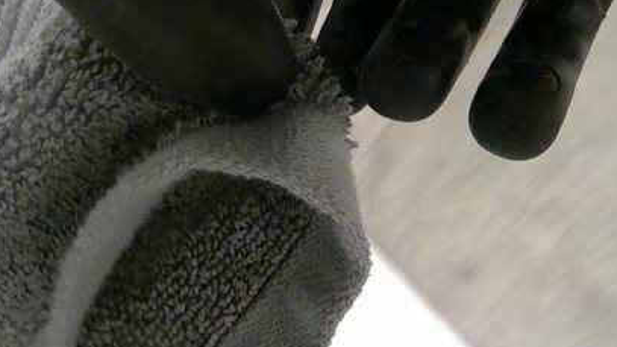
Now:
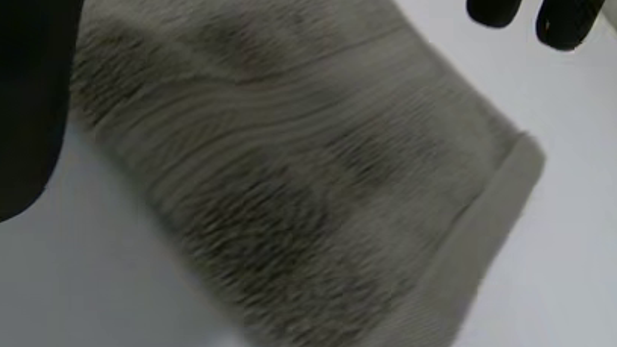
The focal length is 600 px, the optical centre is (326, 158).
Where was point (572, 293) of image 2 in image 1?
out of view
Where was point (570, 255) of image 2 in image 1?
out of view
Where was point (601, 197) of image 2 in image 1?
out of view
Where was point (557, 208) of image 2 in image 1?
out of view
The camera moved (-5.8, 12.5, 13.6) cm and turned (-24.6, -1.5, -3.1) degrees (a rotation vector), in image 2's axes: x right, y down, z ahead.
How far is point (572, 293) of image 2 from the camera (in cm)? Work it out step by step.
Same point in image 1: out of view, so can't triangulate
Estimated depth ≈ 31.7 cm
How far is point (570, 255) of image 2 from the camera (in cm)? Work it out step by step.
Same point in image 1: out of view, so can't triangulate
Estimated depth ≈ 33.6 cm
